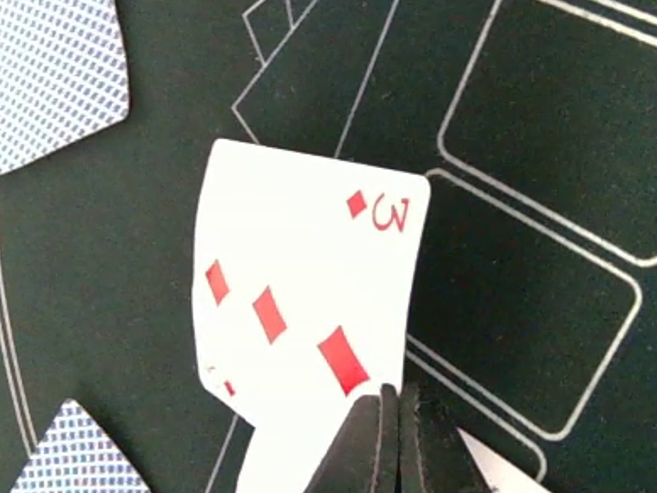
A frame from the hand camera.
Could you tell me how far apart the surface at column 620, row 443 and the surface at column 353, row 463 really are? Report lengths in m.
My estimate is 0.058 m.
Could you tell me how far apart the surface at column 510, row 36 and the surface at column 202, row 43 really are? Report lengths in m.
My estimate is 0.079 m.
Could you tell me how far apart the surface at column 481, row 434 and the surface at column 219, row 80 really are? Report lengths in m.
My estimate is 0.098 m.
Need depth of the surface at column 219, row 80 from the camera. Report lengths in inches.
It's 6.2 in away.
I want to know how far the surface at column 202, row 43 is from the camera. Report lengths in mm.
Its depth is about 160 mm.
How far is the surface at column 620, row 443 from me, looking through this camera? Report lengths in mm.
Approximately 108 mm.
